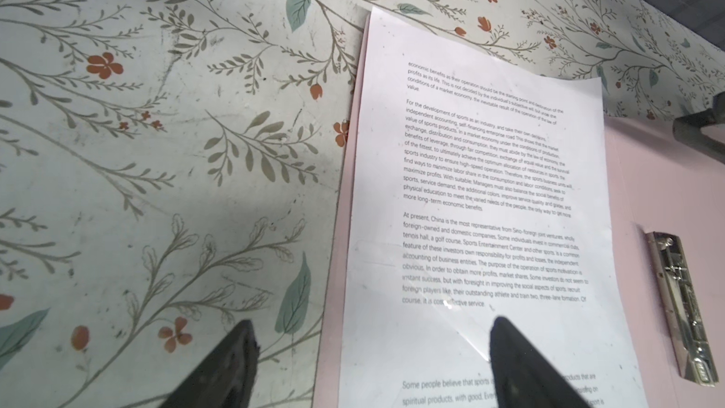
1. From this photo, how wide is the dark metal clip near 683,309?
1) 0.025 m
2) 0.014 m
1
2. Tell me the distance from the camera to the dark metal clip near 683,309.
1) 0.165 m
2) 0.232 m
2
